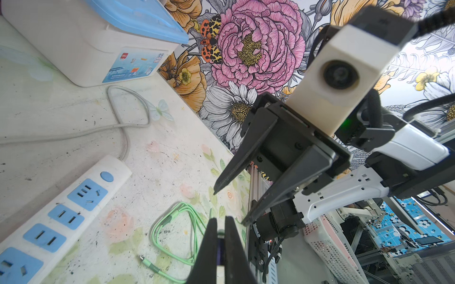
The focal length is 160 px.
(1) From the wrist cam's point of view, where is the power strip seen at x=34, y=249 relative to the gripper's aim, horizontally and vertically (centimeters)? Return JSON. Positive means left and up.
Solution: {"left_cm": 19.6, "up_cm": -8.4}
(2) How far in the gripper's pointing direction does the power strip seen at x=34, y=249 lie beyond the fingertips (centimeters)? Return JSON.
Solution: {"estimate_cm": 3.7}
